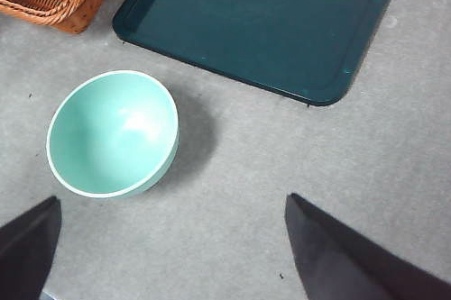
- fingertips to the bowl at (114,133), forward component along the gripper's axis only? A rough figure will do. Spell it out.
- twenty-seven centimetres
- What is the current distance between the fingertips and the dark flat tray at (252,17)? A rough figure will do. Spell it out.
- thirty-four centimetres
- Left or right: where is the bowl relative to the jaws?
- left
